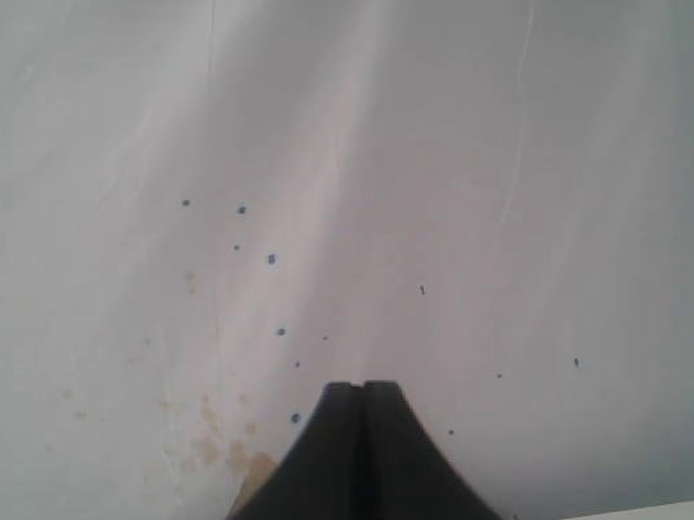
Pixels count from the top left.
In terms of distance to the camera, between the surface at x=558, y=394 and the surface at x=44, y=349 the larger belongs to the surface at x=558, y=394.
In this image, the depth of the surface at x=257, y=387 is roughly 28.0 in.
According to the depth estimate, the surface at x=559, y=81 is 27.6 in from the camera.
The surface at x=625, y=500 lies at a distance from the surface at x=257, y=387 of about 18.8 in.
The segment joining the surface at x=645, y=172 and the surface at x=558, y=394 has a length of 10.9 in.
